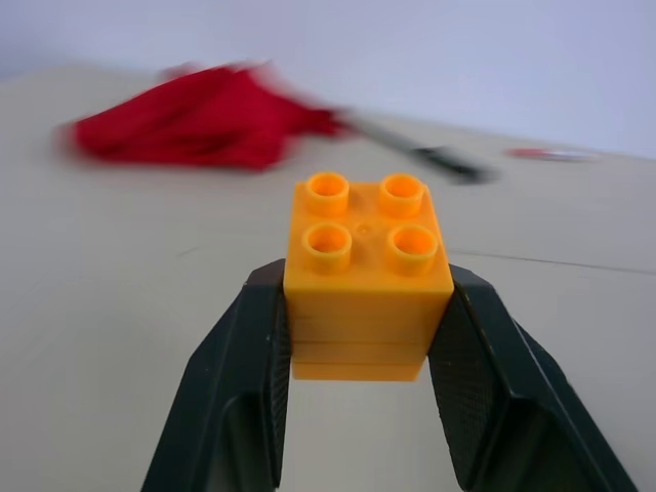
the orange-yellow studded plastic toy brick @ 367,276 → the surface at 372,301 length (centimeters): 0.5
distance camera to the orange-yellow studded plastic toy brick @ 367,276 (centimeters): 7.6
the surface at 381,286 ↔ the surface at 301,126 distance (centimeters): 39.8
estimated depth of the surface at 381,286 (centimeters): 7.4
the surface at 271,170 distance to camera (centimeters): 36.9
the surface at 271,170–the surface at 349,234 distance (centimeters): 30.5
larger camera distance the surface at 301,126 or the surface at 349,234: surface at 301,126
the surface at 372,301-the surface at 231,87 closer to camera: surface at 372,301
